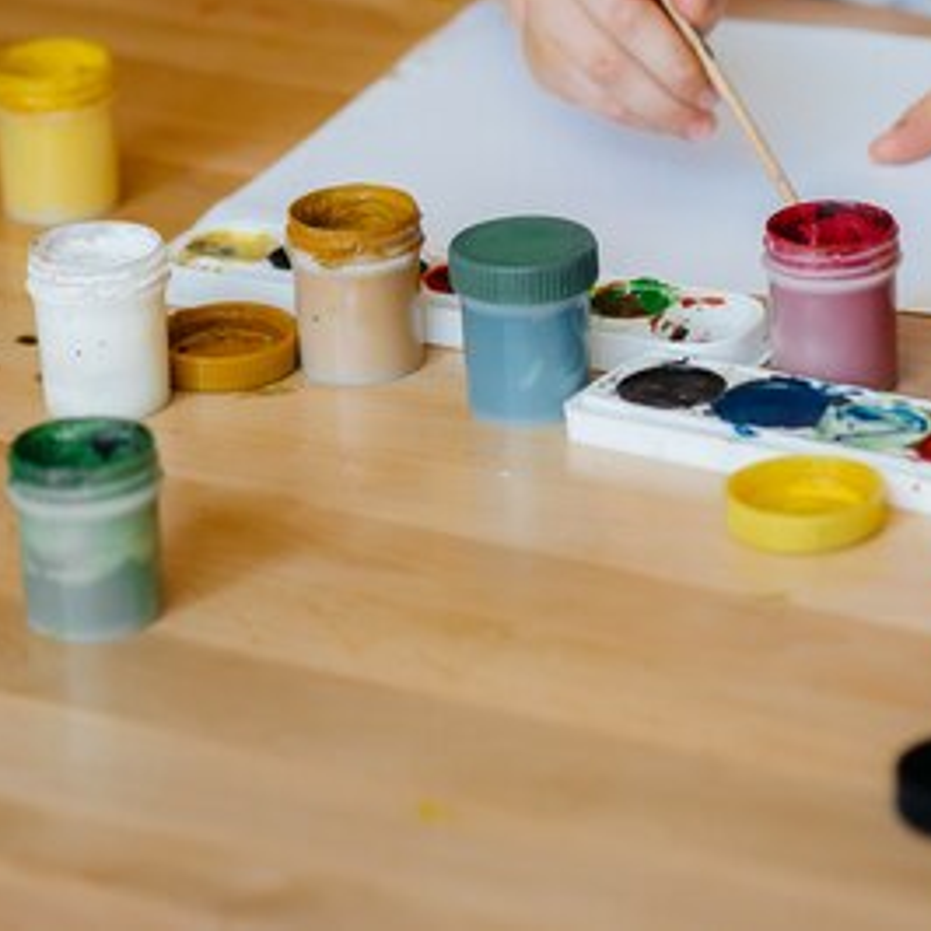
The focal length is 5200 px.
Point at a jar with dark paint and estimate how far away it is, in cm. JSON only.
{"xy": [85, 526], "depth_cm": 123.5}
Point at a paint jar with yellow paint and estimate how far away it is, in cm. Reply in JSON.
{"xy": [358, 285], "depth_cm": 136.1}
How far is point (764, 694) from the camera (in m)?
1.21
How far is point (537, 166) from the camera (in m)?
1.52
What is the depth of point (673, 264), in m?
1.44
